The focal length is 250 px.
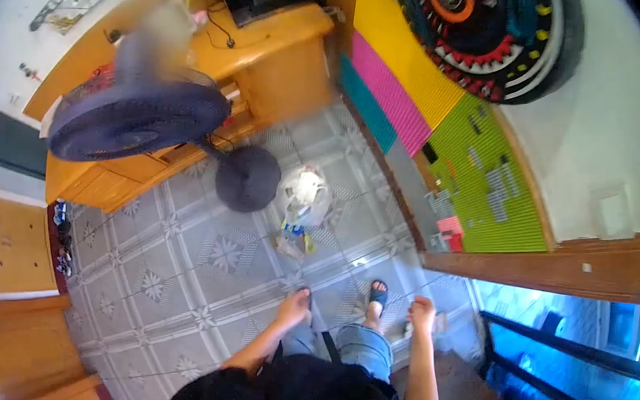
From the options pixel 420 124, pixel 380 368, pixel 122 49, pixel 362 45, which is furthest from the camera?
pixel 362 45

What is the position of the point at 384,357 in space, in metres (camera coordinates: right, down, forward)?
(0.199, 0.466, 0.628)

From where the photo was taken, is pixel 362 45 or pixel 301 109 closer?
pixel 362 45

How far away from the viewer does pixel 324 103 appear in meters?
1.329

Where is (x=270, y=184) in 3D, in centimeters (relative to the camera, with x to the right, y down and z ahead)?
(-26.1, -8.4, 130.8)

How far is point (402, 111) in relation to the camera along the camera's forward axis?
80.9cm

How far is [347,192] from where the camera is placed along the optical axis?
4.381ft

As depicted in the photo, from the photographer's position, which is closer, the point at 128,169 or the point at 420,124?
the point at 420,124

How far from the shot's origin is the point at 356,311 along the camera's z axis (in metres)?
1.216

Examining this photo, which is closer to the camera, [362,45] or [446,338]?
[362,45]

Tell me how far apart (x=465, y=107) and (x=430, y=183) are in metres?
0.392

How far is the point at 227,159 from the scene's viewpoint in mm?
1368

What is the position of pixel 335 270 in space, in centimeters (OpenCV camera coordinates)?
(8.4, 36.8, 127.8)

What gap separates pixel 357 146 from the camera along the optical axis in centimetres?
137.8

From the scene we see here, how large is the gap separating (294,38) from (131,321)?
1894 mm

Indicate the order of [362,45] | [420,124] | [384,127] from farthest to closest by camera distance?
[384,127], [362,45], [420,124]

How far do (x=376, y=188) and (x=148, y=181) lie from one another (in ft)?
4.619

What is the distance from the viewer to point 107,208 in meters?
1.271

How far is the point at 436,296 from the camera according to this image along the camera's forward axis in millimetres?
1211

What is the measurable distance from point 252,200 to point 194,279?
0.582 metres

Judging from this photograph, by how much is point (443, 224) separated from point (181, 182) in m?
1.427

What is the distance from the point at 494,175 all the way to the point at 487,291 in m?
1.154

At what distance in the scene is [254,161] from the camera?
4.386ft
